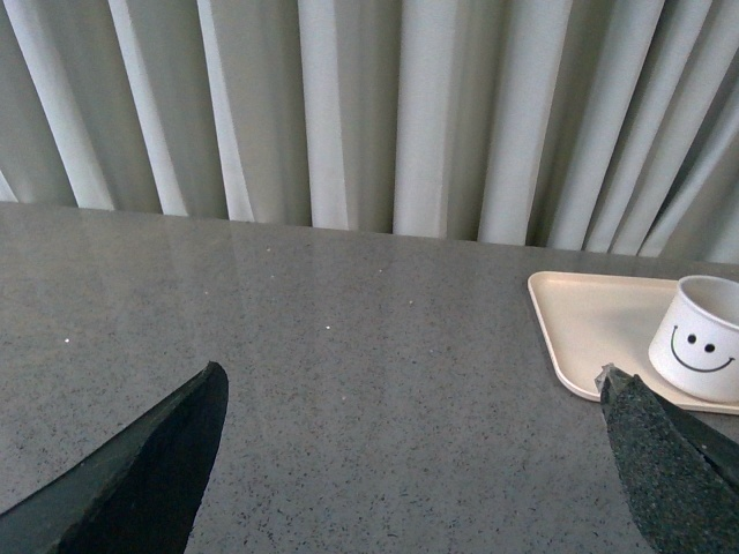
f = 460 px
**distance from camera to point (640, 170)?**
Roughly 23.3 inches.

**distance from camera to point (717, 518)?**
Roughly 2.7 inches.

**distance from camera to point (584, 208)?**
Roughly 25.3 inches.

**distance from camera to point (562, 331)?**
Roughly 20.0 inches.

